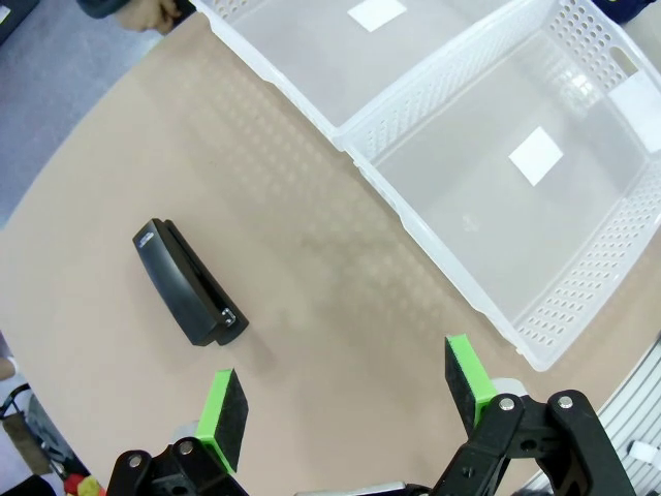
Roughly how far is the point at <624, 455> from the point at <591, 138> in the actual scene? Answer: 48.6 cm
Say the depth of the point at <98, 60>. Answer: 132.2 cm
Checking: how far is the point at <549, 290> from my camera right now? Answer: 29.2 cm
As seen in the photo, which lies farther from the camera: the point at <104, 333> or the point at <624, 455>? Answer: the point at <624, 455>
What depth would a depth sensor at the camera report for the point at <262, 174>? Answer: 31.5 cm
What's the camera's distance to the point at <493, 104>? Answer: 30.4 cm
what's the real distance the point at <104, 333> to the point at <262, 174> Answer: 22.1 cm
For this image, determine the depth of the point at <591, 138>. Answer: 29.6 cm
